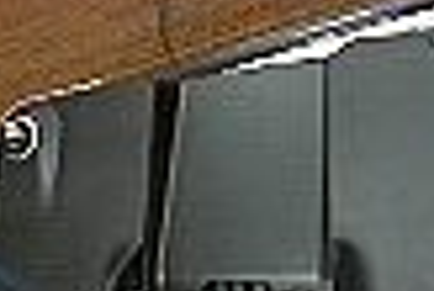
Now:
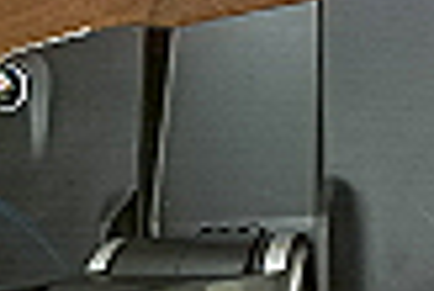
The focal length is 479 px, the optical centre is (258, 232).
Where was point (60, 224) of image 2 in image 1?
[65, 275]
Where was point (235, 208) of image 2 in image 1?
[240, 263]
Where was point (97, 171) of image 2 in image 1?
[104, 223]
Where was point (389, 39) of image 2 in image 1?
[394, 104]
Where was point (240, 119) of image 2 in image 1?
[247, 174]
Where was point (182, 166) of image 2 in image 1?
[188, 219]
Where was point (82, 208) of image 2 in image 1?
[87, 260]
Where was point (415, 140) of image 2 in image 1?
[421, 204]
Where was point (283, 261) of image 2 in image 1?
out of view
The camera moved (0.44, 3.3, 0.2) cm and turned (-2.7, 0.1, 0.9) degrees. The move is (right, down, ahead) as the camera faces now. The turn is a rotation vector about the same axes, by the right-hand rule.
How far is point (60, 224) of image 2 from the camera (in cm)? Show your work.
Same point in image 1: (65, 275)
Lens distortion: small
Without the rotation = (65, 275) rotated by (2.7, -0.1, -0.9) degrees = (65, 255)
Parallax in y = 255 - 224 = 31 px
Pixels from centre = 255 - 232 = 23 px
Depth = (focal length · move down - pixels from centre · move ahead) / parallax = (479 · 3.3 - 23 · 0.2) / 31 = (1580.7 - 4.6) / 31 = 1576.1 / 31 = 50.8 cm
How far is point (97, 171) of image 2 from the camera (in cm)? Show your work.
Same point in image 1: (104, 223)
Lens distortion: small
Without the rotation = (104, 223) rotated by (2.7, -0.1, -0.9) degrees = (102, 203)
Parallax in y = 203 - 171 = 32 px
Pixels from centre = 203 - 232 = -29 px
Depth = (focal length · move down - pixels from centre · move ahead) / parallax = (479 · 3.3 - (-29) · 0.2) / 32 = (1580.7 - (-5.8)) / 32 = 1586.5 / 32 = 49.6 cm
